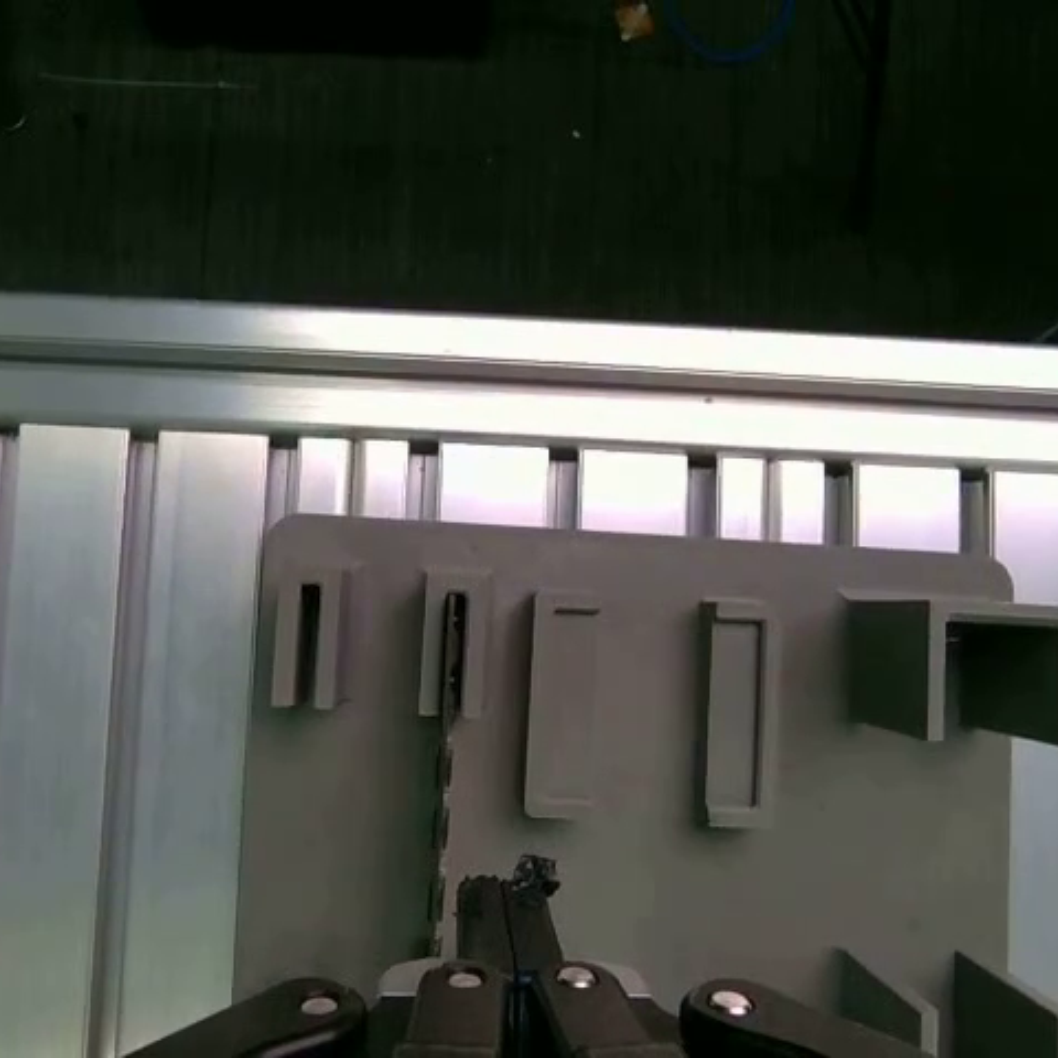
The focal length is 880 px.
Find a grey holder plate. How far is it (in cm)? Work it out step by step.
Location: (724, 726)
Edges: (247, 757), (1008, 805)
Size in pixels = √((1008 − 247)² + (805 − 757)²) = 763 px
Physical size ≈ 20.8 cm
Distance = focal length × physical size / size in pixels = 880 × 20.8 / 763 = 24.0 cm
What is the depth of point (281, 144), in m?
1.07
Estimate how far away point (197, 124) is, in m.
1.07
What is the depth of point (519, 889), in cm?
16.3
